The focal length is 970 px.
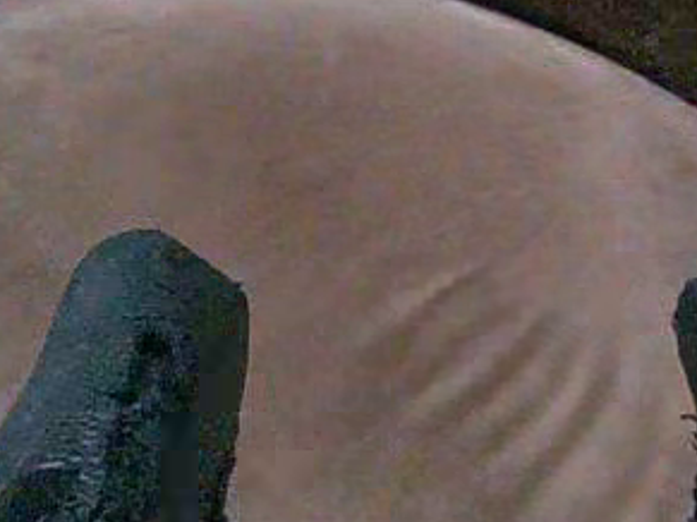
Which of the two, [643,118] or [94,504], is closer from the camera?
[94,504]

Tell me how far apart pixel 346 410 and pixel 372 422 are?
0.01m

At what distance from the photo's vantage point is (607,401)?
0.42m

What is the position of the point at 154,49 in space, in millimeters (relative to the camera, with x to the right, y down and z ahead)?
(-122, -134, 618)

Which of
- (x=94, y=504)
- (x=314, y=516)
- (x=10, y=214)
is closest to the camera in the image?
(x=94, y=504)

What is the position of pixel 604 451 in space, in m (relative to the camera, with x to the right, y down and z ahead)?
(0.106, 0.079, 0.404)

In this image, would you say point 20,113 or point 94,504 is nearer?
point 94,504

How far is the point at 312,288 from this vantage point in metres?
0.45

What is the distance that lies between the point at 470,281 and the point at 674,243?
0.13 metres

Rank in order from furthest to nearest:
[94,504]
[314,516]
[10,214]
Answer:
[10,214]
[314,516]
[94,504]

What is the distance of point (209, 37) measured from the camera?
63.7 cm

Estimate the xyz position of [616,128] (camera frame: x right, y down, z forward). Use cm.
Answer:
(16.5, -8.1, 59.0)

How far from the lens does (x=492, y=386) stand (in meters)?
0.42

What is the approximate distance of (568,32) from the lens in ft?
2.26

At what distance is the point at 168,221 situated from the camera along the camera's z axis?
487 mm

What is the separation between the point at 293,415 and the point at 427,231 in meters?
0.13

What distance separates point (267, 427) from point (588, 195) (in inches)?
9.01

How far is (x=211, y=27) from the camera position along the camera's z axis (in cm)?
65.5

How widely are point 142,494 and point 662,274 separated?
45.6cm

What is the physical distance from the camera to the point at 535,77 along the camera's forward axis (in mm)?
632

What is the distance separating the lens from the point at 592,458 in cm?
40.1

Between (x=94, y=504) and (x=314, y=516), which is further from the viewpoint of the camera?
(x=314, y=516)

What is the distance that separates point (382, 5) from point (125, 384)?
2.208 feet
